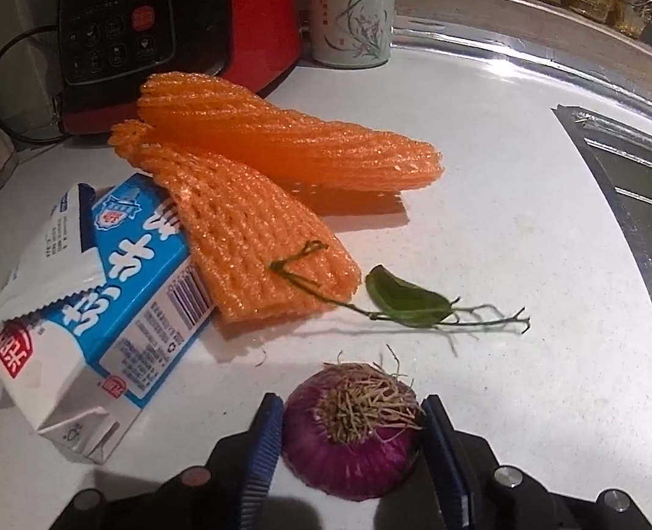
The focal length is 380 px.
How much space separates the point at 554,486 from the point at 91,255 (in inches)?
7.26

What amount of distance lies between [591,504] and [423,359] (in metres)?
0.084

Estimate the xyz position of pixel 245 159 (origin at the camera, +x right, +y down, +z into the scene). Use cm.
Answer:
(-3.0, -3.9, 13.4)

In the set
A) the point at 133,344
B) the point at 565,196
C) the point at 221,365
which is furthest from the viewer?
the point at 565,196

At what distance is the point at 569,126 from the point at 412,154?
235mm

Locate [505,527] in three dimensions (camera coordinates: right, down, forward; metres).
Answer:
(0.036, 0.052, 0.055)

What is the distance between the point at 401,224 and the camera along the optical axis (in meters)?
0.183

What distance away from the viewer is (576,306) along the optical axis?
0.147 metres

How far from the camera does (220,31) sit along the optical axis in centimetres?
21.8

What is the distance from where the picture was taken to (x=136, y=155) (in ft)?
0.459

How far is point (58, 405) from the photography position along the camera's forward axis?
0.087 meters

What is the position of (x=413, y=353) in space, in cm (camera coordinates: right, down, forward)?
(3.3, 3.3, 13.6)

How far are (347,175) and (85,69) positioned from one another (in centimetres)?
25.2

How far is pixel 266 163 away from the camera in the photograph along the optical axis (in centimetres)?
13.5

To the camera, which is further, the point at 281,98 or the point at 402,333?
the point at 281,98

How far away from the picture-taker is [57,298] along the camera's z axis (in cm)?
10.2

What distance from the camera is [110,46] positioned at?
211mm

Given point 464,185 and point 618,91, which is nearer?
point 464,185

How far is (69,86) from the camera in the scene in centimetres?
24.1

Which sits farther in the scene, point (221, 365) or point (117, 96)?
point (117, 96)

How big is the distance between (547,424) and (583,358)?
38 mm

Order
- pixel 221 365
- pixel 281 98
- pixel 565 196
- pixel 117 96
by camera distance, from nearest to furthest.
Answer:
pixel 221 365 → pixel 565 196 → pixel 117 96 → pixel 281 98

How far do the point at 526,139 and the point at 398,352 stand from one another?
0.214 meters
